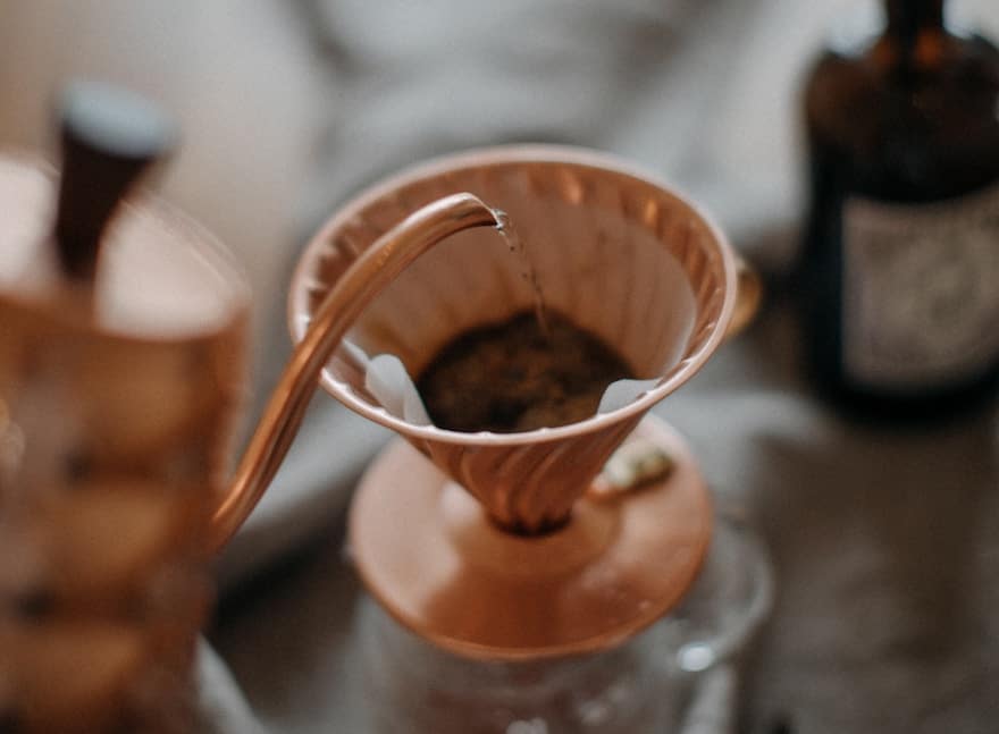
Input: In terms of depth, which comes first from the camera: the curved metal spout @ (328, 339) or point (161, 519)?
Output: point (161, 519)
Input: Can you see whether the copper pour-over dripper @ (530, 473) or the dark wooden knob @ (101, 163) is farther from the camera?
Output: copper pour-over dripper
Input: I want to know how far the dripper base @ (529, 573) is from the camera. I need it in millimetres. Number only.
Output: 489
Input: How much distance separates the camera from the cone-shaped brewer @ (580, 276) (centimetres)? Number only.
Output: 49.0
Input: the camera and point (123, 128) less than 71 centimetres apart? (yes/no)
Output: yes
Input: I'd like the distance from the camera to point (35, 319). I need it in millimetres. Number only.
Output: 343
